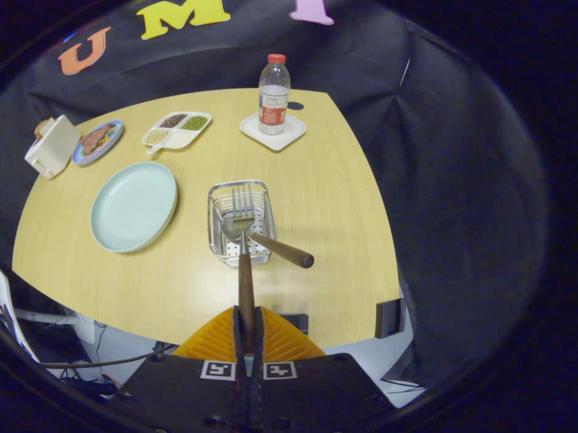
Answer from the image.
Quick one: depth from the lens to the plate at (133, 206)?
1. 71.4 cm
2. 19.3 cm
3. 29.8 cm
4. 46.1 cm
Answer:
3.
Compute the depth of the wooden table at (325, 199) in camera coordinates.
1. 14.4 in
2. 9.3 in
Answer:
1.
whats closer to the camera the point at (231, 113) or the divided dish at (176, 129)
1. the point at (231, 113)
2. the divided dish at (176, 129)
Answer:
2.
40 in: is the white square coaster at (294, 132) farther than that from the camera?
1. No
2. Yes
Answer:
1.
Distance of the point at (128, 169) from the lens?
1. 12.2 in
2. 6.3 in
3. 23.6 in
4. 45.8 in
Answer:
1.
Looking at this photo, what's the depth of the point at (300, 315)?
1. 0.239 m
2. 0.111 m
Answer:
1.
